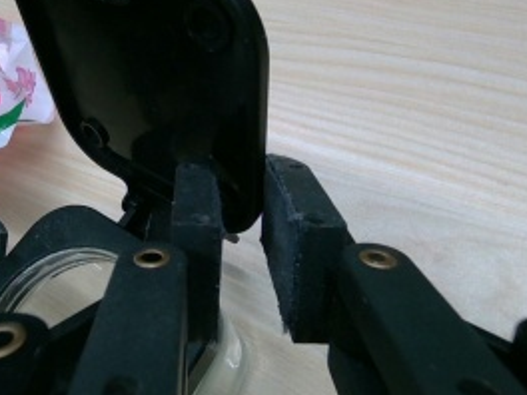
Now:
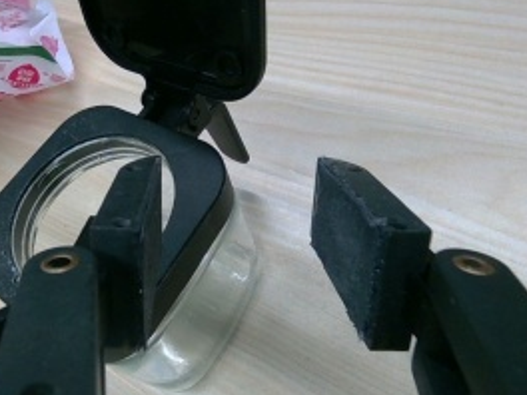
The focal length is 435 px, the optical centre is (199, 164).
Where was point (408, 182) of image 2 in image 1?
hidden
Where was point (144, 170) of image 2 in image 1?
on the gripper
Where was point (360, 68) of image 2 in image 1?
[358, 129]
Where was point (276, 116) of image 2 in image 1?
hidden
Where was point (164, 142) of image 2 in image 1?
hidden
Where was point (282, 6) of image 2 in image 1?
[278, 49]
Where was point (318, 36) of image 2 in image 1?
[315, 88]
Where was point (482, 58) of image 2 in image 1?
[486, 128]
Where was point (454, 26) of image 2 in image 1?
[458, 88]
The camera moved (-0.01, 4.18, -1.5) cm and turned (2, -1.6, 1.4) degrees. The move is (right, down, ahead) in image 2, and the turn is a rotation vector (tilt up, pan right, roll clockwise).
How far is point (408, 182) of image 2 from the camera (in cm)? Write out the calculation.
In image 1: hidden, so can't triangulate
Estimated depth: about 20.0 cm
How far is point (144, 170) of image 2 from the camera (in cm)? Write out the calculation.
In image 1: it moves with the camera, so can't triangulate
Estimated depth: about 9.6 cm
